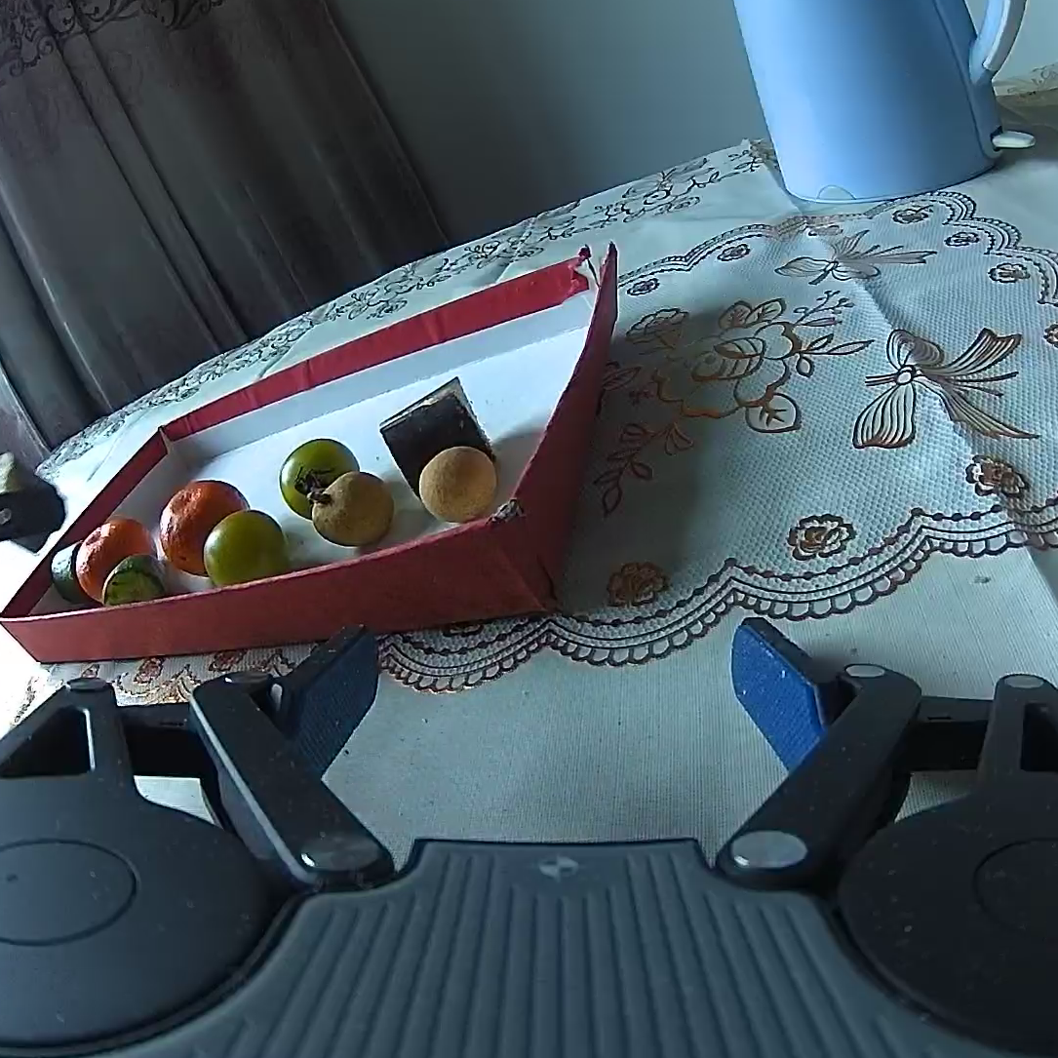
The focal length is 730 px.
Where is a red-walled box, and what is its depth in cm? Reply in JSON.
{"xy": [527, 343], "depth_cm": 35.3}
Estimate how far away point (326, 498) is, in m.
0.258
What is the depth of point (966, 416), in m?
0.193
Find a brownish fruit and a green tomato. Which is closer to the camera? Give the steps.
Brownish fruit: at (456, 489), depth ≈ 24.5 cm
Green tomato: at (316, 462), depth ≈ 28.3 cm
Depths: 24.5 < 28.3
Answer: brownish fruit
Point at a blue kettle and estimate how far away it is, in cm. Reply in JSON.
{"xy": [874, 71], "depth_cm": 32.5}
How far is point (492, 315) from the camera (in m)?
0.353
